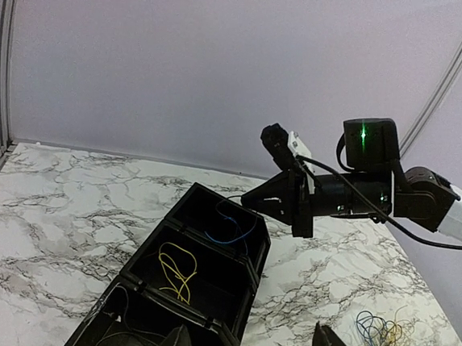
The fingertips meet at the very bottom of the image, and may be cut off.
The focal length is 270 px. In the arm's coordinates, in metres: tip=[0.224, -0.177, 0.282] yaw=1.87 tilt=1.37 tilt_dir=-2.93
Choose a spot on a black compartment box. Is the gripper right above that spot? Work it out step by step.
Black compartment box: pixel (194, 213)
Going straight down, the gripper lands: below the picture
Offset right in the picture ≈ -0.006 m
Offset up in the picture ≈ 0.351 m
Picture right, in the arm's axes = (cos(yaw), sin(yaw)) = (cos(1.87), sin(1.87)) = (-0.295, 0.956)
Picture up, in the arm's axes = (-sin(yaw), cos(yaw)) = (-0.956, -0.295)
Move = offset right × picture right + offset up × picture up = -0.006 × (-0.295, 0.956) + 0.351 × (-0.956, -0.295) = (-0.334, -0.109) m
Goal = tip + move = (0.224, -0.177) + (-0.334, -0.109) = (-0.110, -0.286) m
Length of the move = √((-0.334)² + (-0.109)²) = 0.351 m
Lined up (within 0.02 m)? 0.351 ≥ 0.02, so no
